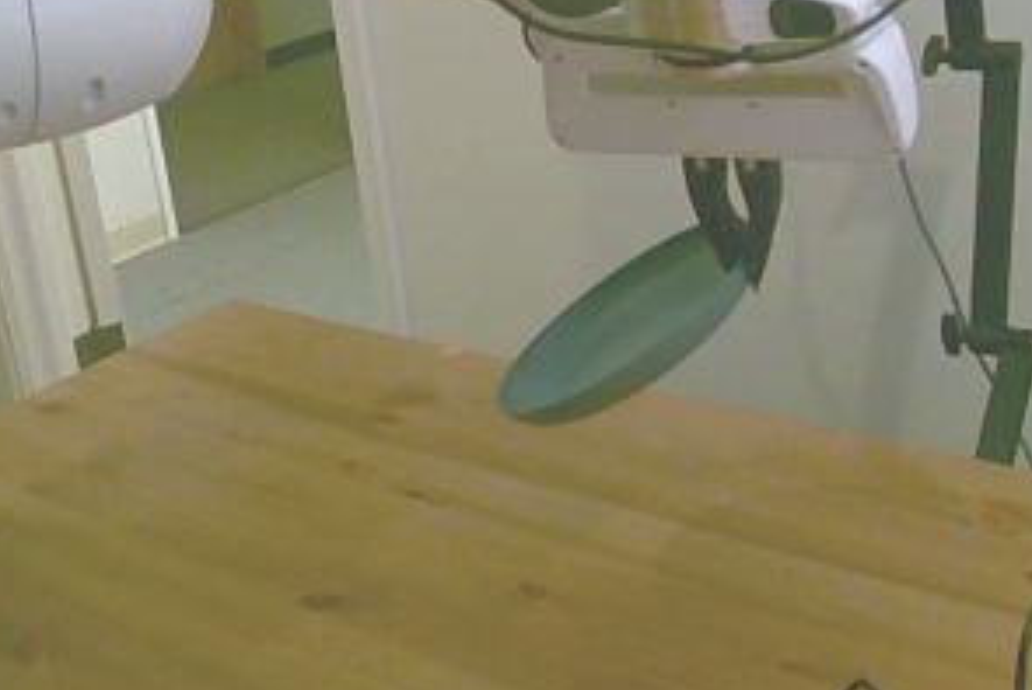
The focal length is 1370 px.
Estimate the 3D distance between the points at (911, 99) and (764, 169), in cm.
9.0
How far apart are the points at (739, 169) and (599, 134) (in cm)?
7.9
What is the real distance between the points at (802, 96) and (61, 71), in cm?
39.2
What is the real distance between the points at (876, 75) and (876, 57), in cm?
1.0
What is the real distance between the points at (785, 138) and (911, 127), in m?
0.063
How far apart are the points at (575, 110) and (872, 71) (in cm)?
17.0
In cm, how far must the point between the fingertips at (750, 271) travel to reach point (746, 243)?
3.1
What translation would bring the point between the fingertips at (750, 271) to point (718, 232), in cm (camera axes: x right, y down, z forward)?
-2.2, -2.4, -1.9
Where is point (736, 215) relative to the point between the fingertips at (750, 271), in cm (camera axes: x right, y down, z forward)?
-1.3, -3.4, -2.3
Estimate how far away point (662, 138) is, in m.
0.753
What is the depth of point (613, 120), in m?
0.762
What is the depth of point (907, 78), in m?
0.683
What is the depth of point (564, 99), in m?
0.769
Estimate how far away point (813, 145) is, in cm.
71.2
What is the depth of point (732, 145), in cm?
73.5
